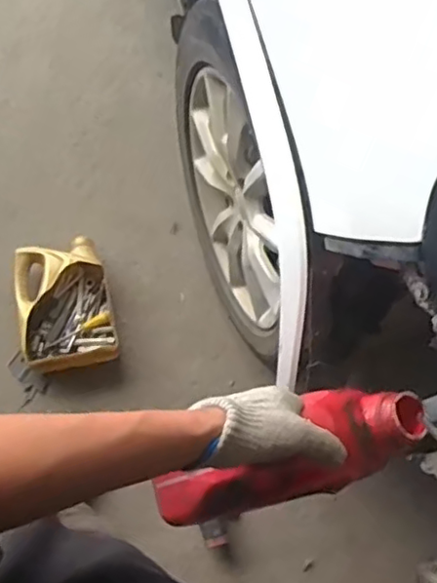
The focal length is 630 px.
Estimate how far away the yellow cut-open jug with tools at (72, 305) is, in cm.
145.9
